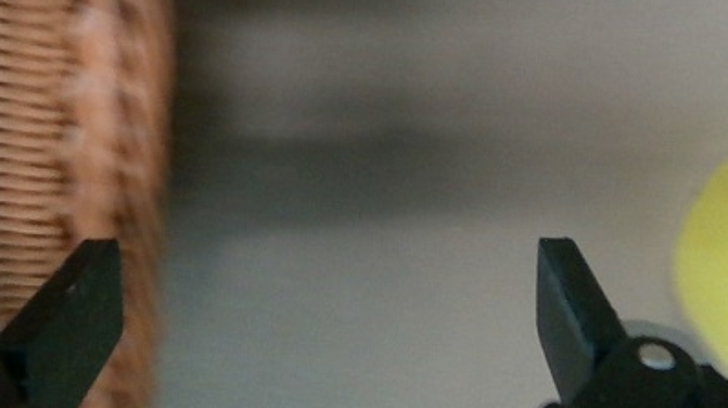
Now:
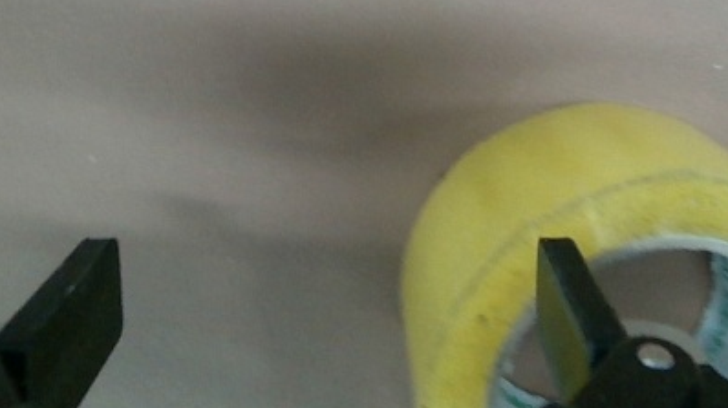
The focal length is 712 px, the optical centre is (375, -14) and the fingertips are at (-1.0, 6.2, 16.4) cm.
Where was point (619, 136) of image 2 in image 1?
out of view
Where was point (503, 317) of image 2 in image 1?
out of view
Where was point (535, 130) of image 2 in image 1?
out of view
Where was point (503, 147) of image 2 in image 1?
out of view
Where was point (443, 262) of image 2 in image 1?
out of view
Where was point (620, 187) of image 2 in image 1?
out of view
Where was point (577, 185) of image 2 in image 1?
out of view
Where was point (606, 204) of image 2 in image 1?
out of view
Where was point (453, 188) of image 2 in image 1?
[713, 203]
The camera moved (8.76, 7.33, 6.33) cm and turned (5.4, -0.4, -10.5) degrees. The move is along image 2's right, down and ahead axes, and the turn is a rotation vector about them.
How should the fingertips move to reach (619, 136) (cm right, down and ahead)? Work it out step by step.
In image 1: out of view, so can't triangulate
Estimated depth ≈ 17.2 cm
Right of the camera = (x - centre x) * depth / focal length = (619 - 375) * 17.2 / 712 = 5.9 cm
Down from the camera = (y - centre y) * depth / focal length = (136 - (-14)) * 17.2 / 712 = 3.6 cm
From the fingertips = (right, down, depth) - fingertips = (5.9, 3.6, 17.2) - (-1.0, 6.2, 16.4) = (6.9, -2.6, 0.8) cm
Would closing now pinch that exact spot? no
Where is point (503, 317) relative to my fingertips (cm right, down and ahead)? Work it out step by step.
In image 1: out of view, so can't triangulate
Estimated depth ≈ 15.4 cm
Right of the camera = (x - centre x) * depth / focal length = (503 - 375) * 15.4 / 712 = 2.8 cm
Down from the camera = (y - centre y) * depth / focal length = (317 - (-14)) * 15.4 / 712 = 7.2 cm
From the fingertips = (right, down, depth) - fingertips = (2.8, 7.2, 15.4) - (-1.0, 6.2, 16.4) = (3.8, 1.0, -1.0) cm
Would closing now pinch that exact spot? maybe
